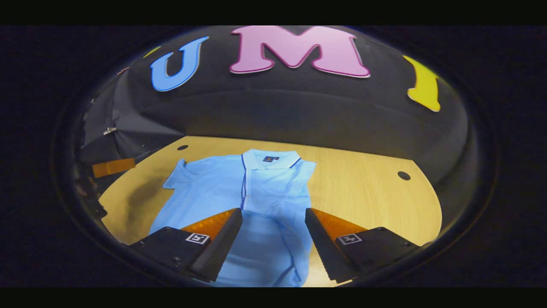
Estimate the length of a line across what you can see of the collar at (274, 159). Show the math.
Actual span ≈ 16.6 cm
Edges: (242, 158), (297, 161)
Span in pixels = √((297 - 242)² + (161 - 158)²) = 55 px
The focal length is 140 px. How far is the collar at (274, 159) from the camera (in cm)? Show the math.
Distance = focal length × actual span / span in pixels = 140 × 16.6 / 55 = 42.3 cm
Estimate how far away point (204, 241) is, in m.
0.064
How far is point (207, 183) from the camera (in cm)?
31.1
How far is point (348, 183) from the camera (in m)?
0.316
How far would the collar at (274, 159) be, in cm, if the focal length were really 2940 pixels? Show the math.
Distance = focal length × actual span / span in pixels = 2940 × 16.6 / 55 = 887.3 cm
